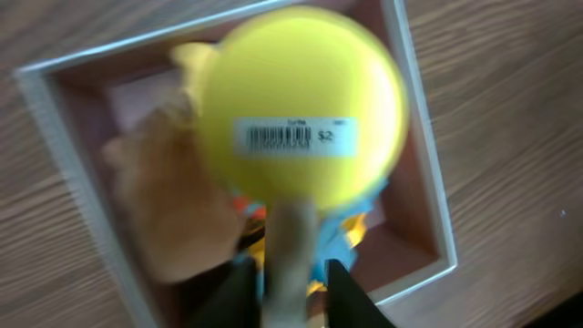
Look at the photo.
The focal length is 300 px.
1. TCP to the yellow toy at (301, 109), side/vertical/depth components?
Options: 3 millimetres right; 52 millimetres down; 2 millimetres forward | 3 millimetres right; 52 millimetres up; 2 millimetres forward
3 millimetres right; 52 millimetres up; 2 millimetres forward
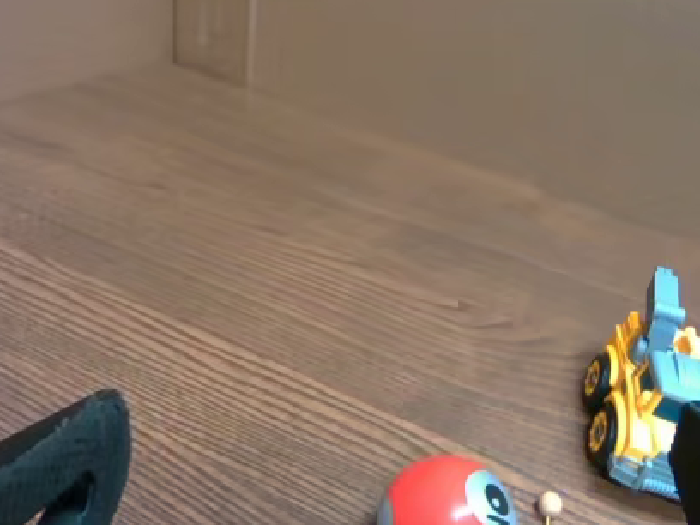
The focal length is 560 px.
2. TCP to the red ball at (448, 494), side/vertical/depth components?
Options: 17 millimetres right; 116 millimetres up; 75 millimetres forward | 17 millimetres right; 116 millimetres down; 75 millimetres forward
17 millimetres right; 116 millimetres down; 75 millimetres forward
